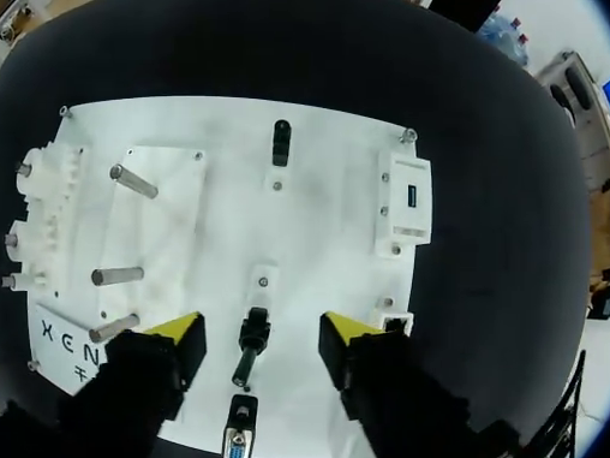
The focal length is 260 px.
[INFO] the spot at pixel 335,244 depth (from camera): 14.6 centimeters
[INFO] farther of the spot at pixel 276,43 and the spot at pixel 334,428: The spot at pixel 276,43
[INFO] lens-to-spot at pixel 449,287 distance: 15.9 centimeters
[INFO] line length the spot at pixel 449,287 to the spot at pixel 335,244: 9.5 centimeters
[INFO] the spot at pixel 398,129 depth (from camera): 16.1 centimeters
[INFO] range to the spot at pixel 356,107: 16.5 centimeters
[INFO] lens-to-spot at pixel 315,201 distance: 14.8 centimeters
